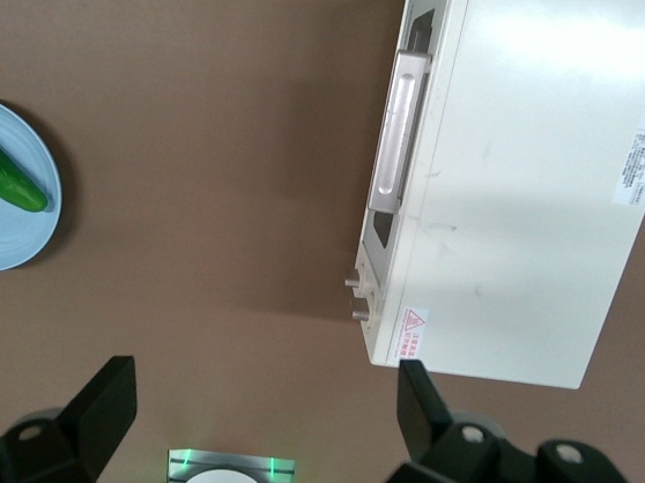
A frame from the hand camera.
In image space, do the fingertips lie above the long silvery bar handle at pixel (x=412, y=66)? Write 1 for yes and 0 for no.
0.
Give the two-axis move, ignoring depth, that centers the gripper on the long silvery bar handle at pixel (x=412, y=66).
Go 95 mm right and 138 mm up.
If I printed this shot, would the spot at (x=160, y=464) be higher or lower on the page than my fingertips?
The spot at (x=160, y=464) is lower in the shot.
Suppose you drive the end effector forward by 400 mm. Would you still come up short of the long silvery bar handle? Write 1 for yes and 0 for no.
0
